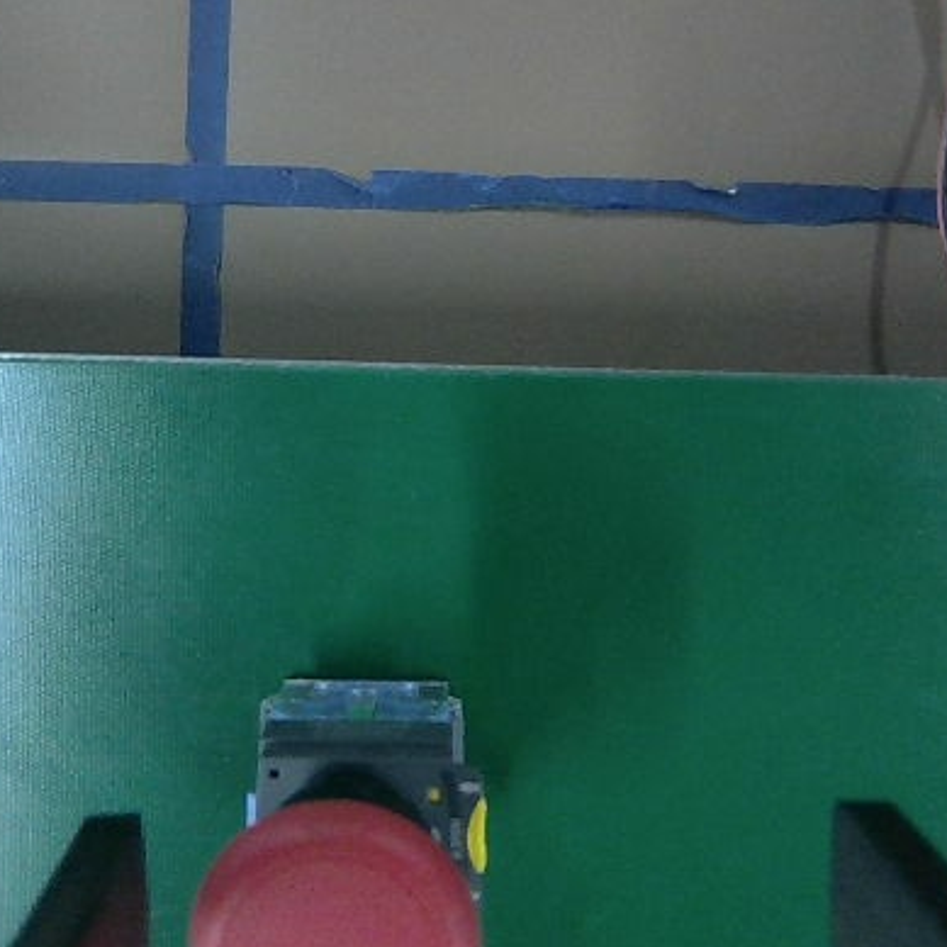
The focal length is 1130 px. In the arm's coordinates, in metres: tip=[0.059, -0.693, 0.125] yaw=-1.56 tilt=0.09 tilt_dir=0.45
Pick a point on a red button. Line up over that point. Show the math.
Red button: at (329, 909)
Where the gripper would land: (474, 743)
Error right in the image ≈ -0.022 m
Error up in the image ≈ -0.012 m
Image right, in the arm's axes = (cos(yaw), sin(yaw)) = (cos(-1.56), sin(-1.56)) = (0.011, -1.000)
Image up, in the arm's axes = (-sin(yaw), cos(yaw)) = (1.000, 0.011)
Move = error right × image right + error up × image up = -0.022 × (0.011, -1.000) + (-0.012) × (1.000, 0.011) = (-0.012, 0.022) m
New position = tip + move = (0.059, -0.693) + (-0.012, 0.022) = (0.047, -0.671) m
Distance to move = √((-0.012)² + 0.022²) = 0.025 m
Already lined up (within 0.02 m)? 0.025 ≥ 0.02, so no
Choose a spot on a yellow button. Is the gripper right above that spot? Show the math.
Yellow button: at (480, 811)
Where the gripper would land: (474, 743)
Error right in the image ≈ 0.001 m
Error up in the image ≈ -0.013 m
Image right, in the arm's axes = (cos(yaw), sin(yaw)) = (cos(-1.56), sin(-1.56)) = (0.011, -1.000)
Image up, in the arm's axes = (-sin(yaw), cos(yaw)) = (1.000, 0.011)
Move = error right × image right + error up × image up = 0.001 × (0.011, -1.000) + (-0.013) × (1.000, 0.011) = (-0.013, -0.001) m
New position = tip + move = (0.059, -0.693) + (-0.013, -0.001) = (0.046, -0.694) m
Distance to move = √((-0.013)² + (-0.001)²) = 0.013 m
Lined up (within 0.02 m)? 0.013 < 0.02, so yes
